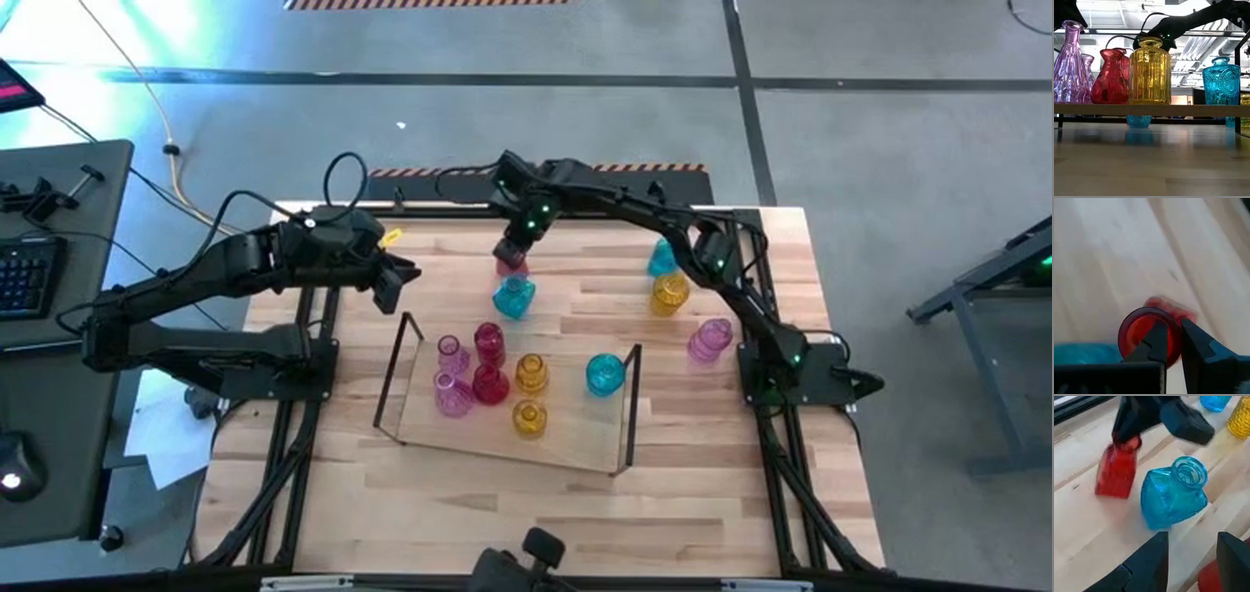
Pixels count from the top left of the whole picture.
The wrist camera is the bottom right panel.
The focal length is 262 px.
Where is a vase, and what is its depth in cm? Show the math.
Pixel: (1114, 472)
Endpoints: (1099, 462), (1135, 469)
Apparent size = √((1135 - 1099)² + (469 - 462)²) = 37 px
Actual size ≈ 5.1 cm
Distance from the camera = focal length × actual size / apparent size = 262 × 5.1 / 37 = 36.1 cm
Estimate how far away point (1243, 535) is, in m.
0.449
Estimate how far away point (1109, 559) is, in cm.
35.3
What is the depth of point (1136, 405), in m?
0.282
